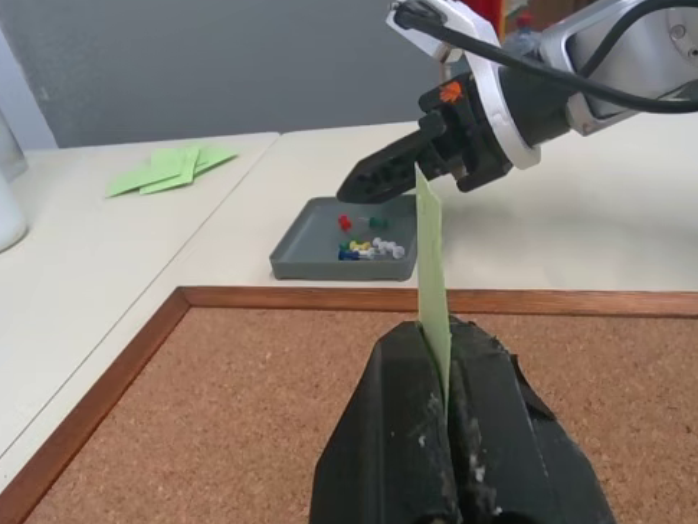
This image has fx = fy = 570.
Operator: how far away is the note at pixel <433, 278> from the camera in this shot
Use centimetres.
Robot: 9.1 centimetres.
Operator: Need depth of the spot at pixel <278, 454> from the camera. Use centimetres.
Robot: 22.5 centimetres.
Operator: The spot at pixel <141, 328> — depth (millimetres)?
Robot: 317 millimetres.
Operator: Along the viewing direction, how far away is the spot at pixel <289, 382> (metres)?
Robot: 0.260 metres.
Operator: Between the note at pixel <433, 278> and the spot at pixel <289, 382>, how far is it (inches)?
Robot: 7.2 inches.
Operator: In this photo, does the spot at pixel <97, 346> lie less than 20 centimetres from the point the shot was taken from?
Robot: No.
